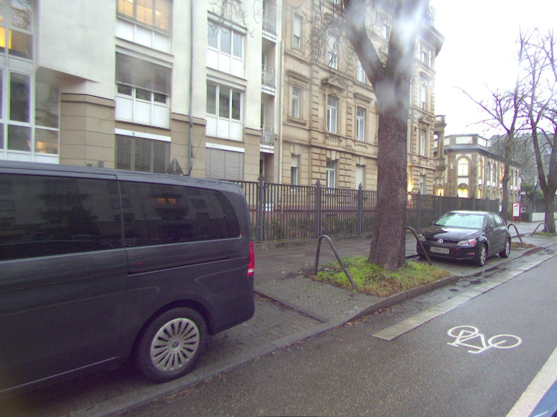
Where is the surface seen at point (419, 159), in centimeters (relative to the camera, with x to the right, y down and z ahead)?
(1209, -404, 2898)

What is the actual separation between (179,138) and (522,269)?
505 inches

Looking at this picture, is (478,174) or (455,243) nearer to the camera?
(455,243)

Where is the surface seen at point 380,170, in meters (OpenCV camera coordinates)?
(2.13, -0.77, 7.09)

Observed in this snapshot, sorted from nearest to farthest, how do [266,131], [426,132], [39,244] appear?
1. [39,244]
2. [266,131]
3. [426,132]

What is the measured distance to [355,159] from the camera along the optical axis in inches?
906

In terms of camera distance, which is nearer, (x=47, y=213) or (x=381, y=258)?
(x=47, y=213)

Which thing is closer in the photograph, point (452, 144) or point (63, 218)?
point (63, 218)

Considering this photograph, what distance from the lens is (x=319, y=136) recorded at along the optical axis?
20.4 metres

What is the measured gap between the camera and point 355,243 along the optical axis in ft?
39.0

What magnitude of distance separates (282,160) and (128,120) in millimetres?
7956

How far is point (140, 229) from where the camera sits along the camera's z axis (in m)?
2.96

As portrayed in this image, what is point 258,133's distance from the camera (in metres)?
17.4

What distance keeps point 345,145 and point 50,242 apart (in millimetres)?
20830

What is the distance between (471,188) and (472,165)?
259 centimetres

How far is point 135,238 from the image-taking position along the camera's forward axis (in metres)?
2.94

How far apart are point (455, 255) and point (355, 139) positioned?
49.6ft

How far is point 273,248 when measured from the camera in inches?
404

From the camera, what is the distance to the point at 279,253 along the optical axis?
31.7ft

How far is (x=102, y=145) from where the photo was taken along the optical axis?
12.8m

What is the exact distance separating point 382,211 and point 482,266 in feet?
12.6

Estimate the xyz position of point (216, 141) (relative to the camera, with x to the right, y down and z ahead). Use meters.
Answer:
(-2.80, -2.94, 15.96)

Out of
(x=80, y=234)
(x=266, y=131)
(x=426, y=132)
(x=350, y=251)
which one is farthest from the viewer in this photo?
(x=426, y=132)
